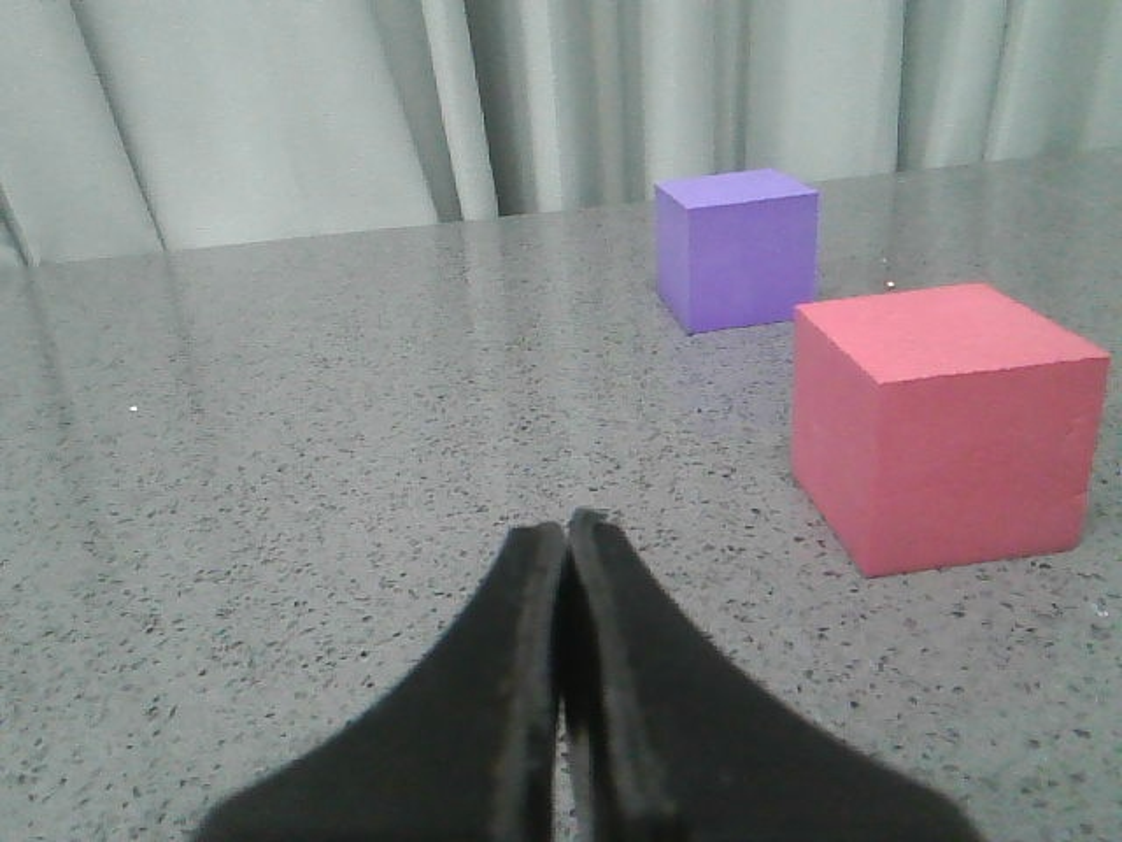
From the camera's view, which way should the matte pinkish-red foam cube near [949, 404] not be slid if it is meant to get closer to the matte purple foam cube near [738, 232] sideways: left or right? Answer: Right.
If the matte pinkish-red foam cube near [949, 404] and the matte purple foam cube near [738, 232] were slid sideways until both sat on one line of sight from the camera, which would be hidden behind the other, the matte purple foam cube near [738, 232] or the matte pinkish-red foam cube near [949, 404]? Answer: The matte purple foam cube.
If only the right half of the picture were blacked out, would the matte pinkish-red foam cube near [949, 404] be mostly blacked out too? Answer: Yes.
